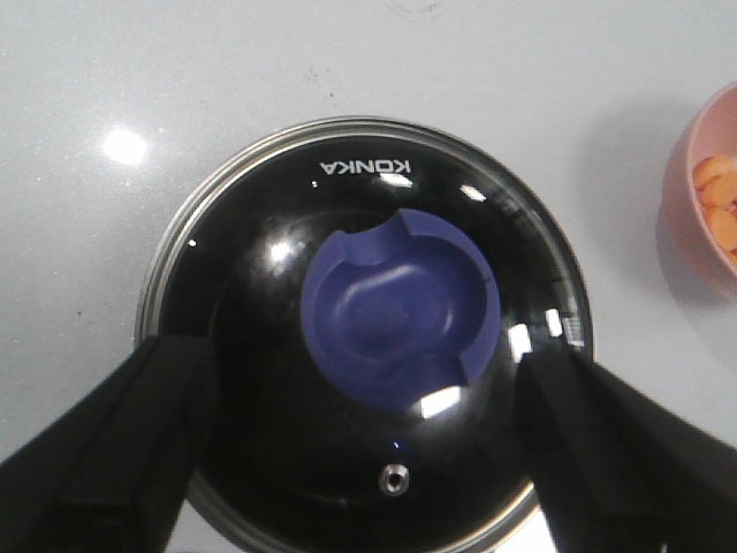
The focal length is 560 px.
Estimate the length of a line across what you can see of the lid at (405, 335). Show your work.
Physical span ~ 16.9 cm
Edges: (138, 335), (591, 335)
Span in pixels = 591 - 138 = 453 px
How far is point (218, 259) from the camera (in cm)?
21.0
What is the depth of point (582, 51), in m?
0.363
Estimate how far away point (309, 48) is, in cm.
33.9
